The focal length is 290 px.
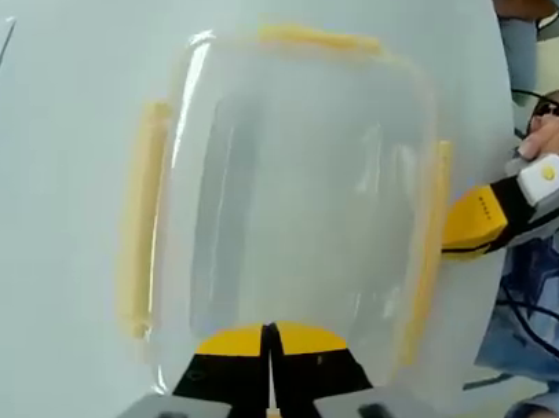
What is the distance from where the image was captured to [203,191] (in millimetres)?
197

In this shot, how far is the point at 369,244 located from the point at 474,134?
0.132m

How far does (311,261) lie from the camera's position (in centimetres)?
20.1

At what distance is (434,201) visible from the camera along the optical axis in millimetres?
200

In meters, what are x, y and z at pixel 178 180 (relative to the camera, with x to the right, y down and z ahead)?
(-0.071, -0.019, 0.197)

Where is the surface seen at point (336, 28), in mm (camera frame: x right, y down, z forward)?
(47, -141, 194)

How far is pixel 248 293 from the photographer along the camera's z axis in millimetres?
201

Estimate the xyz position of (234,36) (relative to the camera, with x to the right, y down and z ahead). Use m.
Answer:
(-0.033, -0.132, 0.192)

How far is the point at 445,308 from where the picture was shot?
20.5 cm

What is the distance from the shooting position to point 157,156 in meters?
0.196

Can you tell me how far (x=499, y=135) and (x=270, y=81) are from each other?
0.207m

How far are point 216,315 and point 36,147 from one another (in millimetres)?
220

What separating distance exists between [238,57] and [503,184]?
0.201 meters

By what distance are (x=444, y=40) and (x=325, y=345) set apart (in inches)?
10.10

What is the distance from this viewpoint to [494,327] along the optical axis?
0.247 meters

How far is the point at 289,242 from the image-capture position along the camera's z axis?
20.0 cm

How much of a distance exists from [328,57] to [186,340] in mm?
242

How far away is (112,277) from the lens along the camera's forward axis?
19.9 centimetres
